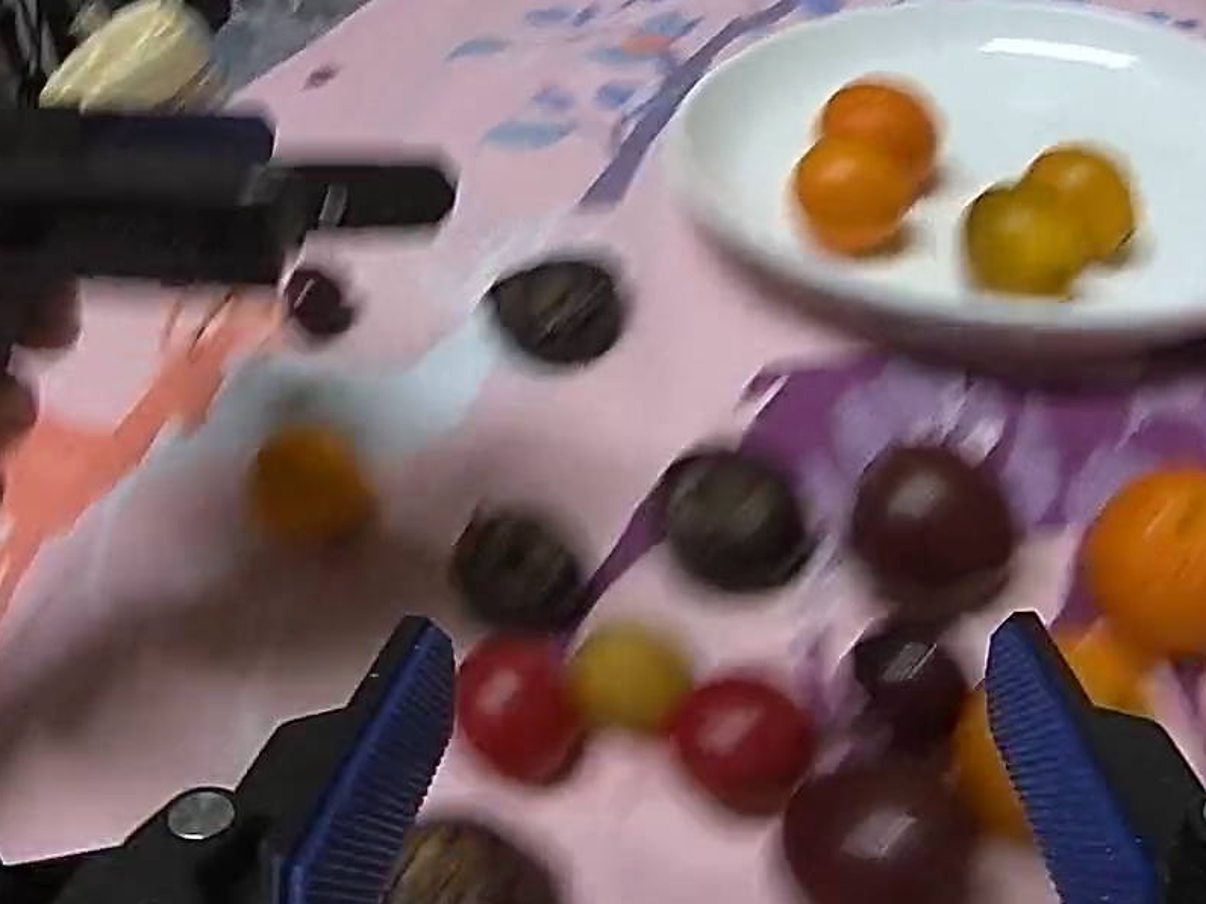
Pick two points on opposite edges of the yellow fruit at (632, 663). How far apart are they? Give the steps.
Actual span: about 2.3 cm
Edge pixels: (620, 727), (641, 624)
Apparent span = sqrt((641 - 620)^2 + (727 - 624)^2) = 105 px
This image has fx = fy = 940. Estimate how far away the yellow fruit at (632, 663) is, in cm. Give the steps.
Distance = focal length * actual span / apparent span = 940 * 2.3 / 105 = 20.6 cm
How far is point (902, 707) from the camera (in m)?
0.173
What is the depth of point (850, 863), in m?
0.142
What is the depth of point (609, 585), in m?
0.233
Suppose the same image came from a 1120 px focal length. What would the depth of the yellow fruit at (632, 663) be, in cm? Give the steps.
Distance = focal length * actual span / apparent span = 1120 * 2.3 / 105 = 24.5 cm
